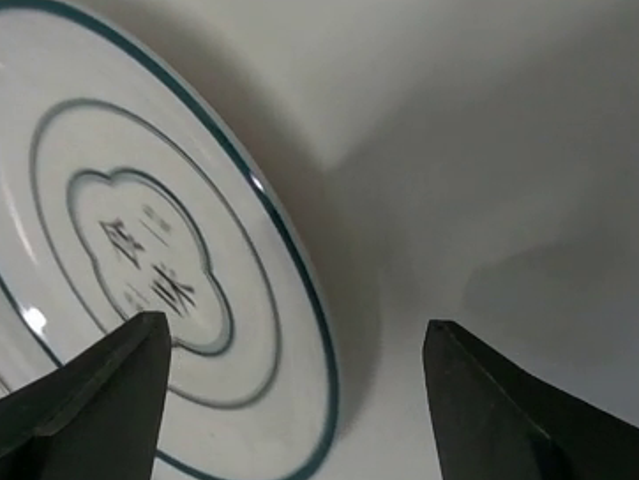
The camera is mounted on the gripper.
pixel of the plate:
x=142, y=246
the point at x=544, y=205 z-depth:
14.1 cm
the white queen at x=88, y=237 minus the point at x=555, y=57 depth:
No white queen visible
the point at x=129, y=87 camera depth:
20.1 cm
